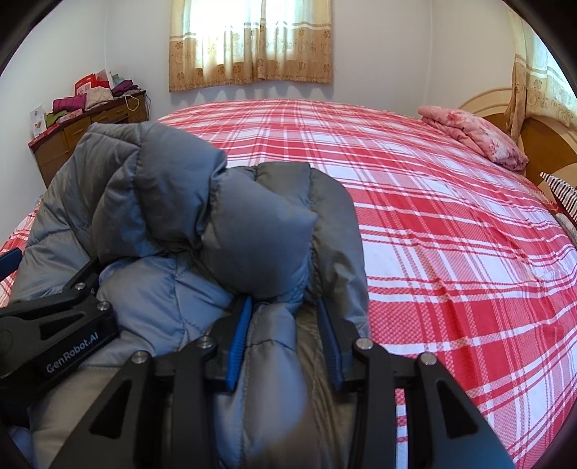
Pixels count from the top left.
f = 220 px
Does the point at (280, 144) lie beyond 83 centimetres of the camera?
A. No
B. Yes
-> A. No
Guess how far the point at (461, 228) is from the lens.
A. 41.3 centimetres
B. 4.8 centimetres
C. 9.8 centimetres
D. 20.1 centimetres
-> D. 20.1 centimetres
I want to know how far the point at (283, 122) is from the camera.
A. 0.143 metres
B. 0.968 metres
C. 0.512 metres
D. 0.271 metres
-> C. 0.512 metres
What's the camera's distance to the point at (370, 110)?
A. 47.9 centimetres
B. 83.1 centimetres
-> B. 83.1 centimetres
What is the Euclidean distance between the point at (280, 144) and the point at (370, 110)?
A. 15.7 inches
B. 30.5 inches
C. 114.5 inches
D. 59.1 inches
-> B. 30.5 inches
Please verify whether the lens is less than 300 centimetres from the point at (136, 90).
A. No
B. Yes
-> B. Yes
